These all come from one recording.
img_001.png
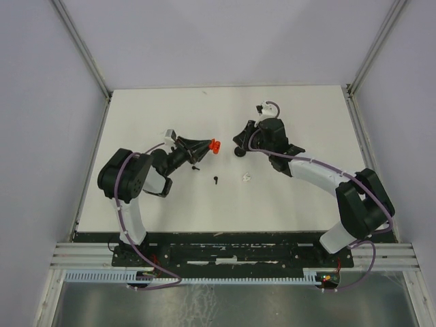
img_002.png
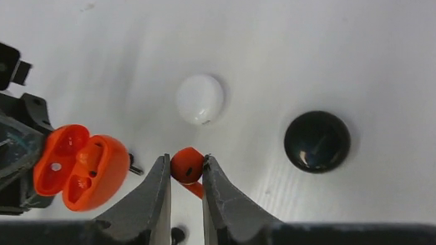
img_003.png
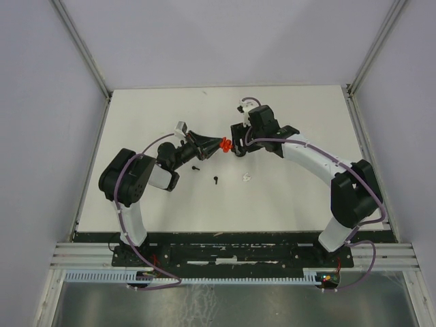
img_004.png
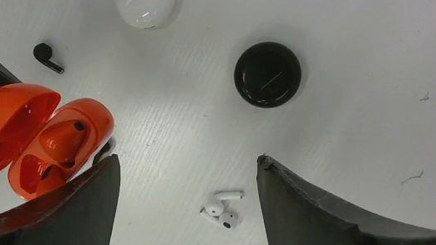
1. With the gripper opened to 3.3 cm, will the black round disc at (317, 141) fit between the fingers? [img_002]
no
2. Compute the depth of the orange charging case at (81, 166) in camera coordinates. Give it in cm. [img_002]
18.6 cm
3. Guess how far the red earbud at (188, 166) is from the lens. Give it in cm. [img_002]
13.9 cm
